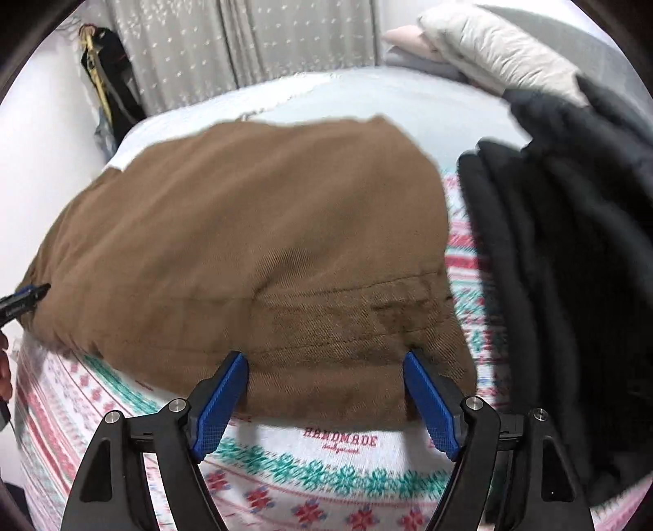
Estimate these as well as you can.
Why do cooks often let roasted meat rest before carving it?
Resting helps the meat hold on to its juices when it is cut.

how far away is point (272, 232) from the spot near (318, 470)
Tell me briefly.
Approximately 141 millimetres.

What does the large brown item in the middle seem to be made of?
Woven fabric

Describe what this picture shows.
A gripper with blue pads is held over a bed where a brown garment or cloth lies on a patterned cover, with dark fabric to the right and pillows behind.

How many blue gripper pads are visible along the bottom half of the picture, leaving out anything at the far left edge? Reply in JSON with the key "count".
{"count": 2}

